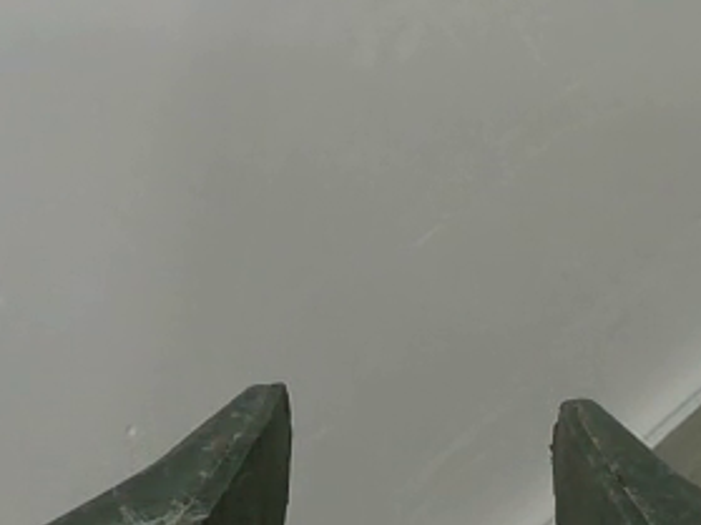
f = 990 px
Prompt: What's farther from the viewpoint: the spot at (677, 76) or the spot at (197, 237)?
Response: The spot at (677, 76) is farther.

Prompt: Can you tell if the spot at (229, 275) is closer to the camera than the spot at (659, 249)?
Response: Yes

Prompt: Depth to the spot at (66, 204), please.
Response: Its depth is about 0.513 meters.

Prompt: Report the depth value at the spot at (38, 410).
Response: 0.532 meters or so.

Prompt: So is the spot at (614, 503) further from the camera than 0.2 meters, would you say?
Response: No

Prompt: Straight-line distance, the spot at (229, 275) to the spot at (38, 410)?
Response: About 0.123 meters apart.

